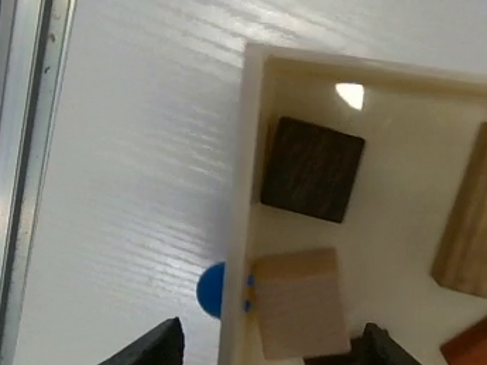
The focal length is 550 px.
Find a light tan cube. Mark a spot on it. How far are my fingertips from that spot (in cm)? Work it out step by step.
Where the fingertips would meet: at (268, 328), depth ≈ 14.9 cm
Light tan cube: at (299, 312), depth ≈ 18.5 cm
Ahead = object depth - fingertip depth = 18.5 - 14.9 = 3.6 cm
Right of the fingertips ≈ 0.9 cm
Down from the fingertips ≈ -0.1 cm
Total distance = √(ahead² + right² + down²) = √(3.6² + 0.9² + (-0.1)²) = 3.7 cm
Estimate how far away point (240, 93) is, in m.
0.193
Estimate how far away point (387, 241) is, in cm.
21.0
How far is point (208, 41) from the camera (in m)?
0.188
